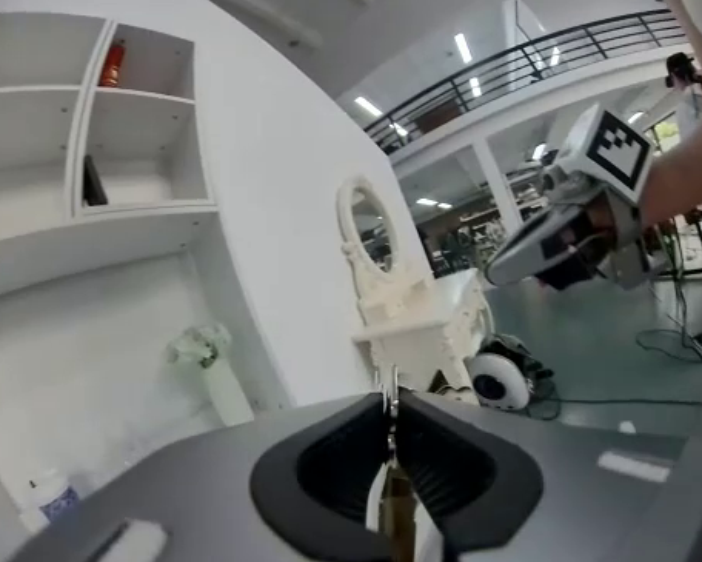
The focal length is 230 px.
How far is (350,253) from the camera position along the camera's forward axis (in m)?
1.203

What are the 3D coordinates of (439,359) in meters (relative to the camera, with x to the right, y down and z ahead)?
(0.341, 0.312, 0.839)

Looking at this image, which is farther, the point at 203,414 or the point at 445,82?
the point at 445,82

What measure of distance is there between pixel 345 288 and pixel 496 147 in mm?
4161

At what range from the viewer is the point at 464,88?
10.642 feet

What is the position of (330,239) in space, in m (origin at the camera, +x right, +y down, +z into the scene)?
(-0.104, -0.204, 1.139)

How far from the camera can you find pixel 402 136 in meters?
3.905

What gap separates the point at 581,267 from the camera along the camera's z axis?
0.167 meters

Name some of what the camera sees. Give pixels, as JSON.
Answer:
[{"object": "brown handle", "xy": [397, 522]}]

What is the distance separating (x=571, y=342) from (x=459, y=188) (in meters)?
3.896

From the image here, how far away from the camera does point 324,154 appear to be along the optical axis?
1.305 meters

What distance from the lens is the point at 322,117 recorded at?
56.39 inches

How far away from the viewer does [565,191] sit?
0.158 metres

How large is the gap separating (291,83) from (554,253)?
1.775 meters

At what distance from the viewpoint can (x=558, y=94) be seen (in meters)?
2.124

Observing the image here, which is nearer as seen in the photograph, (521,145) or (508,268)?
(508,268)

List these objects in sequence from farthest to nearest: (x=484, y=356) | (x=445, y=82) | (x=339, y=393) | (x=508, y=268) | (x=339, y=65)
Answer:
1. (x=339, y=65)
2. (x=445, y=82)
3. (x=484, y=356)
4. (x=339, y=393)
5. (x=508, y=268)

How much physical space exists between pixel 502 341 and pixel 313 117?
1824 mm
